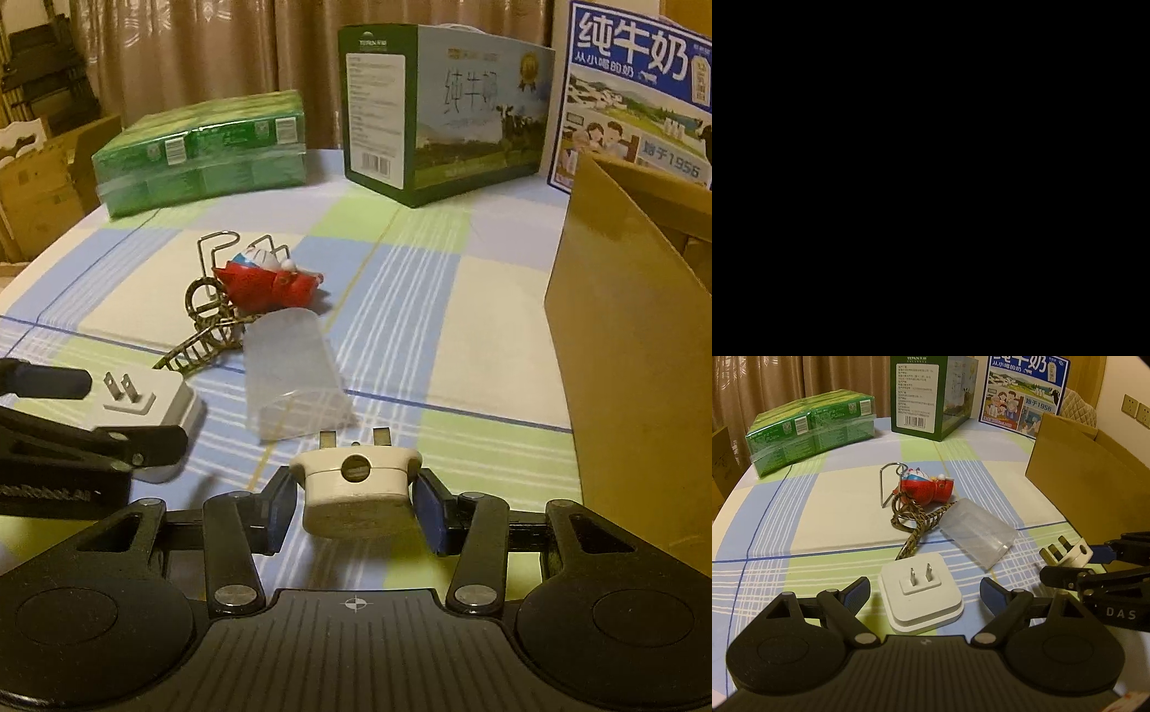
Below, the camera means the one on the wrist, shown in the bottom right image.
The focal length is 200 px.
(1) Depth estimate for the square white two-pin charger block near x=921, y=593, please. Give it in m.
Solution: approximately 0.151 metres
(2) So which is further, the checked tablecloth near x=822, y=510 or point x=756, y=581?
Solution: the checked tablecloth near x=822, y=510
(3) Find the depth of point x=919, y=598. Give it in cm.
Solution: approximately 14.9 centimetres
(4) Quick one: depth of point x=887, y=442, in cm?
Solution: approximately 38.9 centimetres
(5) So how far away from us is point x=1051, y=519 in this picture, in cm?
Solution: approximately 26.4 centimetres
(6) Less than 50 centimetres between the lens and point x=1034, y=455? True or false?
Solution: true
